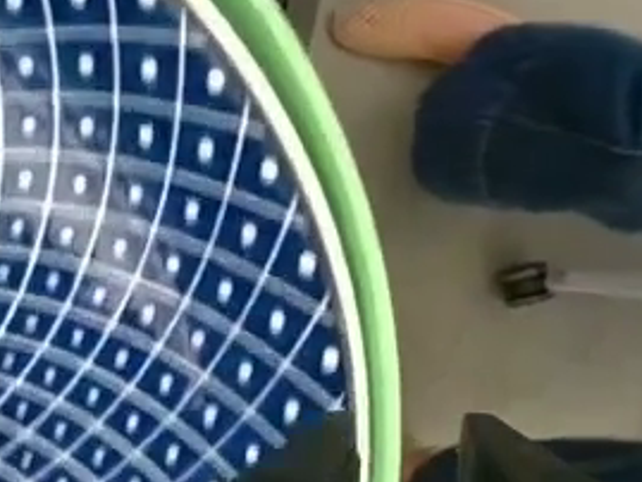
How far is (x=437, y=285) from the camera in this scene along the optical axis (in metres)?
0.796

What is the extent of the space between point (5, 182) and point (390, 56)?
660mm

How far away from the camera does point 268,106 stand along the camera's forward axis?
12.6 centimetres

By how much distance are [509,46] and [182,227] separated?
1.828ft

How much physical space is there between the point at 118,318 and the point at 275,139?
42 mm

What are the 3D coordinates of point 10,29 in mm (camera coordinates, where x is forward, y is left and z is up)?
(130, 51, 35)

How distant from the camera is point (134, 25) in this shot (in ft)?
0.422

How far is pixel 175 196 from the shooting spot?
13.4 cm

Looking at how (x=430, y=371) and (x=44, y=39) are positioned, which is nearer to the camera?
(x=44, y=39)

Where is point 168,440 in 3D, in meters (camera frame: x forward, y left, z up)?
(0.137, 0.028, -0.036)

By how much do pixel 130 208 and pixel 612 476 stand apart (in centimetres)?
49.0

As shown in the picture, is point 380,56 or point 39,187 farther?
point 380,56

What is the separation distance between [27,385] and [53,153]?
0.041 metres

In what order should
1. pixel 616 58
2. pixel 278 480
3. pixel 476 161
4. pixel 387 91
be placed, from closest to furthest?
pixel 278 480 < pixel 616 58 < pixel 476 161 < pixel 387 91

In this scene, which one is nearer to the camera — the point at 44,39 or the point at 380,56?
the point at 44,39

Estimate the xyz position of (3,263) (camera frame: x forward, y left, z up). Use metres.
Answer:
(0.133, 0.055, -0.004)

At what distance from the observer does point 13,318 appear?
0.437ft

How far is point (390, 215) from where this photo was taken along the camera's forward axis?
0.780 meters

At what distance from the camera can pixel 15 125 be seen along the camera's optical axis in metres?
0.133

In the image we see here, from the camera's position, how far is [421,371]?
793mm

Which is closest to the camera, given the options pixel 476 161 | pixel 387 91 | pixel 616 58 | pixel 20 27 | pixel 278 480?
pixel 278 480

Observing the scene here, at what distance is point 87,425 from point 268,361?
34 mm

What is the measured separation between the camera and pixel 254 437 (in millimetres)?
139
